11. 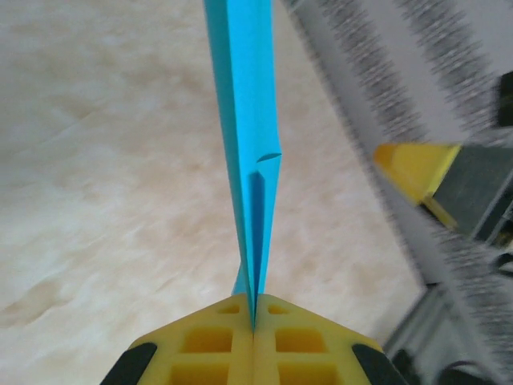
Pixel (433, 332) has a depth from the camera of 598 millimeters.
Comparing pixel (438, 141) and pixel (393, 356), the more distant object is pixel (438, 141).
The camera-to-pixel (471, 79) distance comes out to 543 millimeters.
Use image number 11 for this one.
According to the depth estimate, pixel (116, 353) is 286 millimeters from the camera.
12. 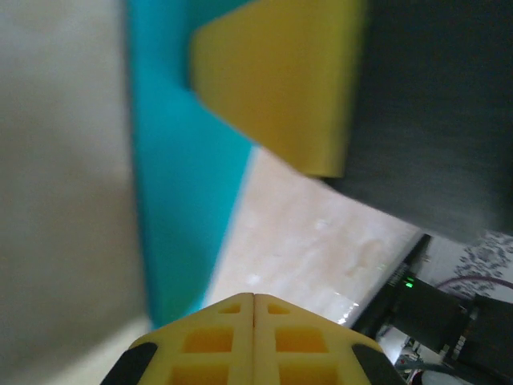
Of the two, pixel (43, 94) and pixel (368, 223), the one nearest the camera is pixel (43, 94).
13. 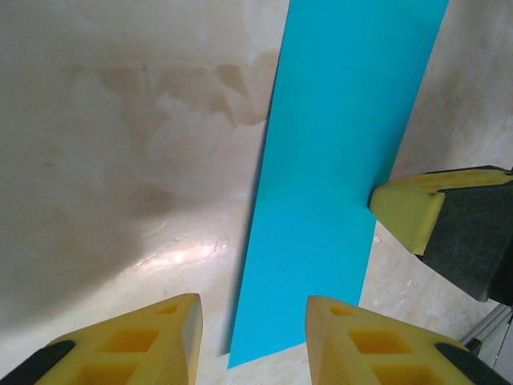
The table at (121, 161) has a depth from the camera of 93 millimeters.
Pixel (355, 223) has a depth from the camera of 177 millimeters.
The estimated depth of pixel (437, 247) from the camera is 148 millimeters.
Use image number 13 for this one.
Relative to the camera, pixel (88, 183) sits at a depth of 89 millimeters.
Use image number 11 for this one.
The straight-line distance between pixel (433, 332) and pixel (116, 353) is 579 millimeters.
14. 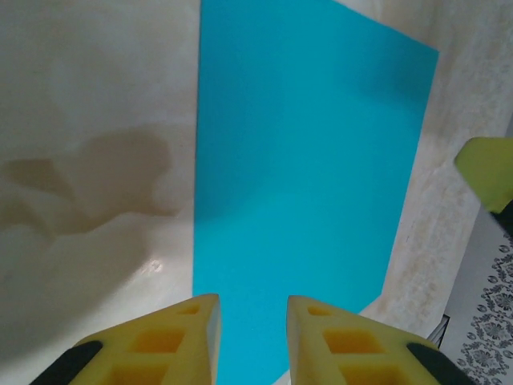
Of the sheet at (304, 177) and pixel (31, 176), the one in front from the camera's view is pixel (31, 176).
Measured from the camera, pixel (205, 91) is 96 millimeters away.
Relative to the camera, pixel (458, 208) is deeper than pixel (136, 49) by 314 millimeters.
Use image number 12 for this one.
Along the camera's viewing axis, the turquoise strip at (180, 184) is 82 millimeters out.
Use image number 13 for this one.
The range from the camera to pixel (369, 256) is 199 millimeters.
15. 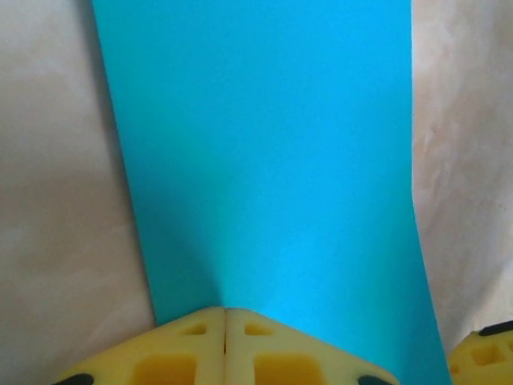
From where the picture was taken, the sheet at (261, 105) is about 92 millimeters away.
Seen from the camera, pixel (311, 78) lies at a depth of 101 millimeters.
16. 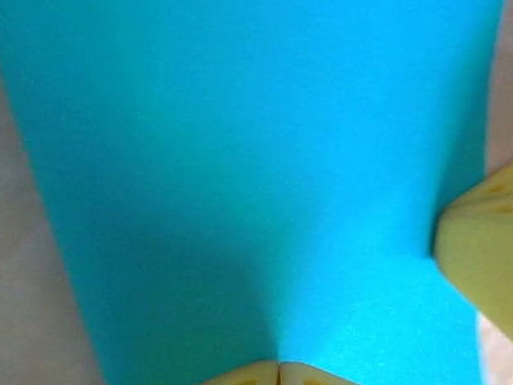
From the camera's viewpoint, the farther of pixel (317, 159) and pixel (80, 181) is pixel (317, 159).
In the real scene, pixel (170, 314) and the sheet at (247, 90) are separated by 37 millimeters, point to point.
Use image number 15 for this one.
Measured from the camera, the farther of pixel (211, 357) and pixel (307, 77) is pixel (307, 77).
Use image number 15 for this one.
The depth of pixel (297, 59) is 96 millimeters.
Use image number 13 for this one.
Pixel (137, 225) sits 102 millimeters from the camera.
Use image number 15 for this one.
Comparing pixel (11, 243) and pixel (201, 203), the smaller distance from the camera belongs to pixel (11, 243).
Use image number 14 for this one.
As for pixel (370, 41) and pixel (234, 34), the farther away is pixel (370, 41).
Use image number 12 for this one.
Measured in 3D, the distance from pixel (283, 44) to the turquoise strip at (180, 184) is 45 millimeters.
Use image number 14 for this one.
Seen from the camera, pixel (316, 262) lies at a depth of 176 millimeters.
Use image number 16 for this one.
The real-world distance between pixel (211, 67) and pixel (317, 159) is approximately 26 millimeters.
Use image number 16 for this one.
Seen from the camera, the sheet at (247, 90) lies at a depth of 74 millimeters.
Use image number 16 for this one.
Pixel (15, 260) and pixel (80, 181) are 13 millimeters apart.
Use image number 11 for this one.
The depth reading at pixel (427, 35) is 573 millimeters.
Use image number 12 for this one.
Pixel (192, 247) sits 94 millimeters from the camera.
